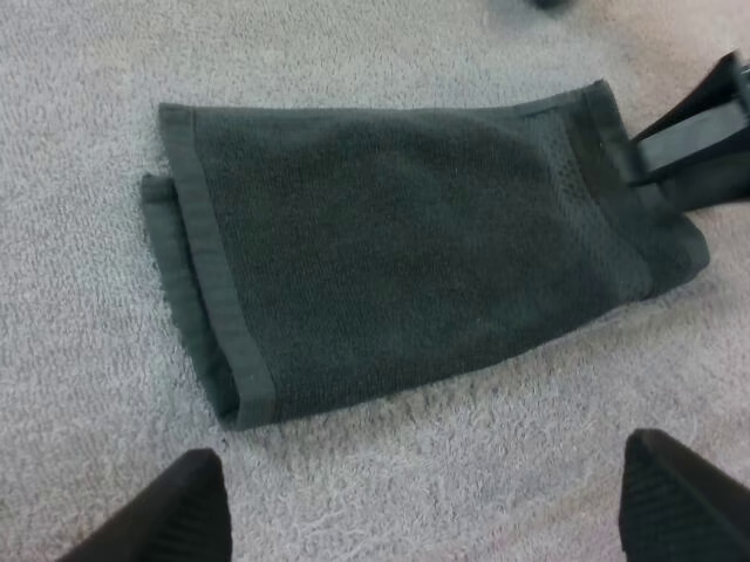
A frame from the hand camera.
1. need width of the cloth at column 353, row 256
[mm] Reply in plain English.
140 mm
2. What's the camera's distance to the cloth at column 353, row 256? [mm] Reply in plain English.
I'd say 331 mm.
